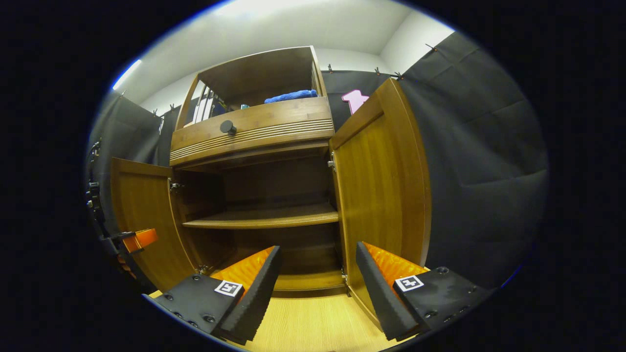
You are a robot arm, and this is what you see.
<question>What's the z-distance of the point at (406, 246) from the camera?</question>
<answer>13.0 cm.</answer>
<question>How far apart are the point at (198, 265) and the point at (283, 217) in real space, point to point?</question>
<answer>40.2 cm.</answer>
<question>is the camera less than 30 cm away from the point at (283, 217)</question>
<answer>Nope.</answer>
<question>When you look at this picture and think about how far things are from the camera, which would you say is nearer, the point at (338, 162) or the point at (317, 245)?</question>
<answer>The point at (338, 162).</answer>
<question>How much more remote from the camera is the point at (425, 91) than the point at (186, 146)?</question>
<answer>34.4 cm.</answer>
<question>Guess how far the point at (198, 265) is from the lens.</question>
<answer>36.5 cm.</answer>
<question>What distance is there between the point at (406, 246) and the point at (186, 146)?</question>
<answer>58.2 cm.</answer>
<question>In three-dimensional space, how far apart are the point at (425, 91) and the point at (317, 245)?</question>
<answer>132.2 cm.</answer>
